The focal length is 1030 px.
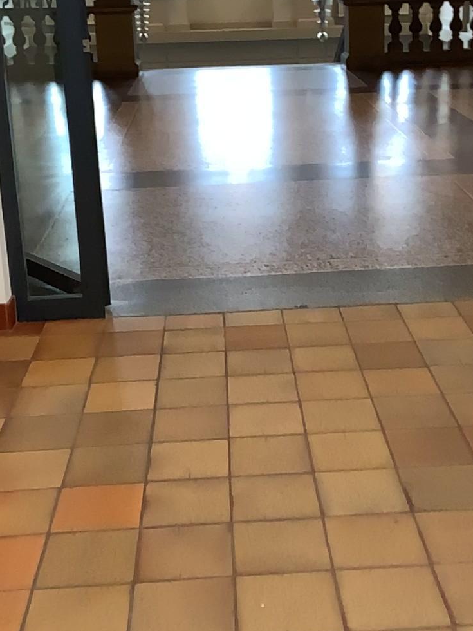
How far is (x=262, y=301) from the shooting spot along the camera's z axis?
4.58m

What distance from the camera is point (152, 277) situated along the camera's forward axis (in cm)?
487

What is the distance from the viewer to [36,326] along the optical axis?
433 centimetres

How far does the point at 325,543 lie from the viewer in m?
2.78

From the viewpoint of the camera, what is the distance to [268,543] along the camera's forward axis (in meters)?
2.79

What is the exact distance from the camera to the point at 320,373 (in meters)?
3.81

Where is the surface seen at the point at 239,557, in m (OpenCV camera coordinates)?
(0.01, 0.63, 2.73)

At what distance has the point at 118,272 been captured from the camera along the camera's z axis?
4930mm

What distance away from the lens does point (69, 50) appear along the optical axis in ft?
13.9

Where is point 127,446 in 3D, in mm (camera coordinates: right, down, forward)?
(-344, 414, 3334)

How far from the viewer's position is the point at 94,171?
429 centimetres
